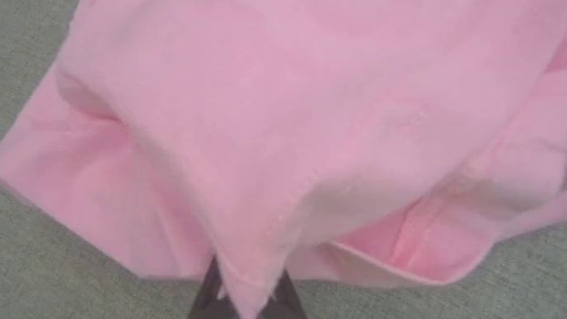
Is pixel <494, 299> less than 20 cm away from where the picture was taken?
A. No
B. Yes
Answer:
B
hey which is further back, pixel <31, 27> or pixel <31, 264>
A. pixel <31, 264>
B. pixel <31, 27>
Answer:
B
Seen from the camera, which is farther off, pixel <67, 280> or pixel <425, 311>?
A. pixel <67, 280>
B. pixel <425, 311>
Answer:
A
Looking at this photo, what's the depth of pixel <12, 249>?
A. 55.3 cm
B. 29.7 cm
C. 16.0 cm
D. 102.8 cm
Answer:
C
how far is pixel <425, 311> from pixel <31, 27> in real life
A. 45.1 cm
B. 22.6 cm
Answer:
B
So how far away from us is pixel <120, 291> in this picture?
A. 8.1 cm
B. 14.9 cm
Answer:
B
